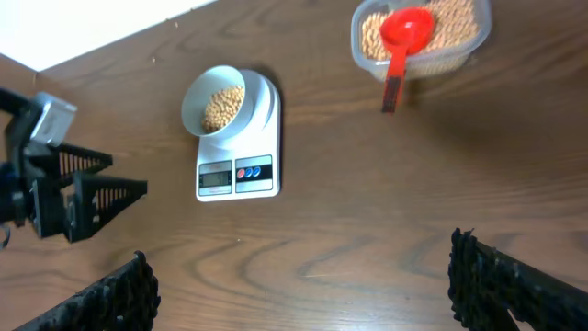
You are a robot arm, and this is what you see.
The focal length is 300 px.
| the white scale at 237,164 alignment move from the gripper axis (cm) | 8.9 left / 12.8 down |
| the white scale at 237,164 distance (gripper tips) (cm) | 39.7 |
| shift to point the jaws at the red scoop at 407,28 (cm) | 14.9 right / 7.2 up |
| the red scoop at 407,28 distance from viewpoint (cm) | 38.7 |
